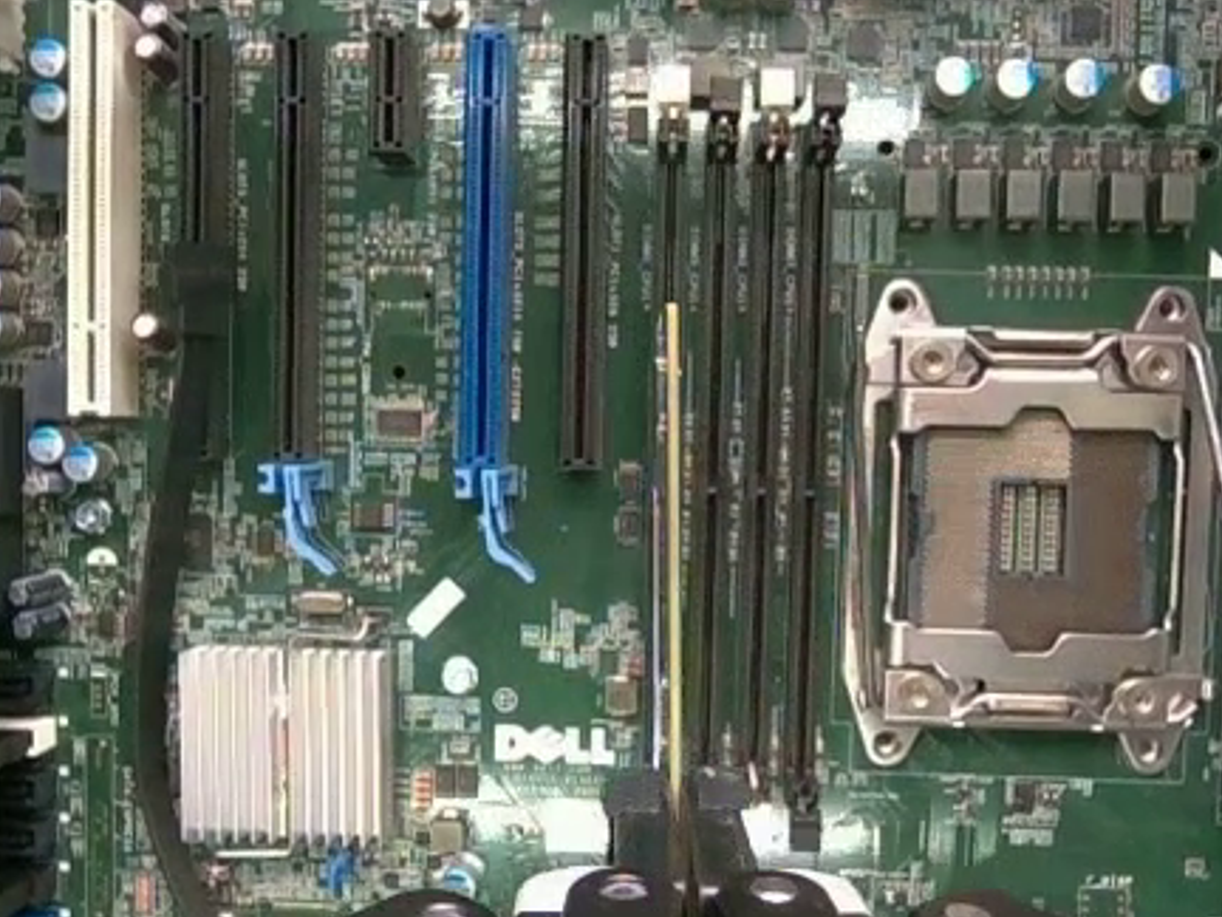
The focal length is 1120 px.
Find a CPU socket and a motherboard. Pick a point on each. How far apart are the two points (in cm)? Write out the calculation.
CPU socket: at (1031, 465), depth ≈ 23.2 cm
Motherboard: at (818, 261), depth ≈ 23.3 cm
Difference in the image plane ≈ 6.1 cm
Depth difference = 23.3 − 23.2 = 0.1 cm
Total distance = √(difference in the image plane² + depth difference²) = √(6.1² + 0.1²) = 6.1 cm
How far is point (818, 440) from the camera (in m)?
0.233
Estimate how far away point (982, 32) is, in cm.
23.1
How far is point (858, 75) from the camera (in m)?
0.233
